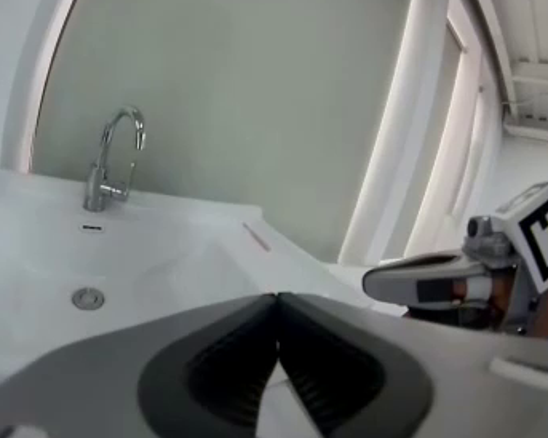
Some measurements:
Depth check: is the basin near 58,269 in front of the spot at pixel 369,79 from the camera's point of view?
yes
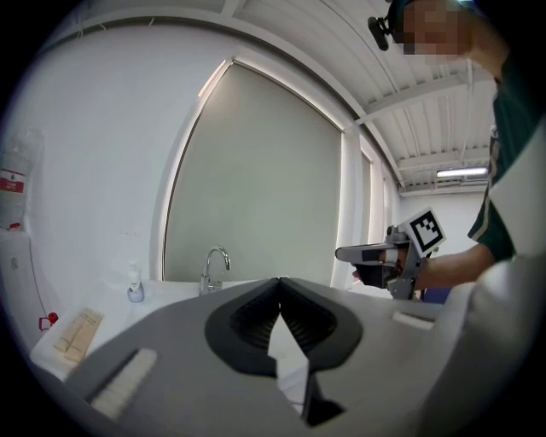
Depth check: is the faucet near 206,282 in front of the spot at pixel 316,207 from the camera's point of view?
yes
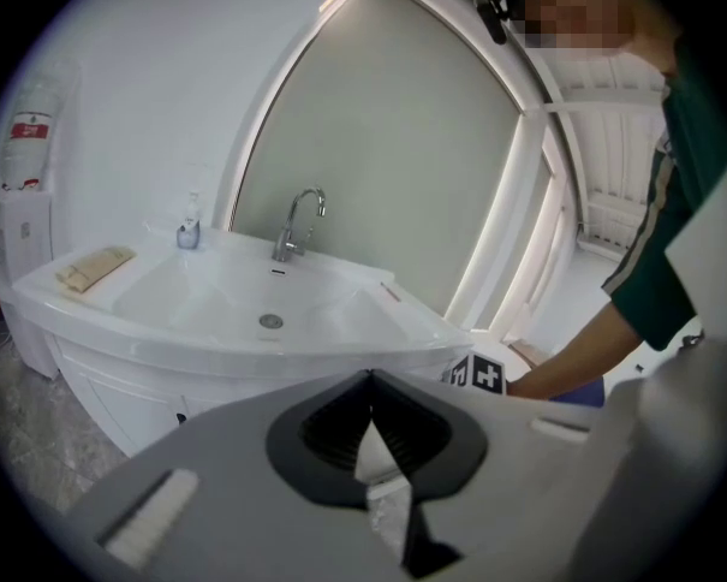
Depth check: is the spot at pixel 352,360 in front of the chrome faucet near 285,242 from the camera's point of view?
yes
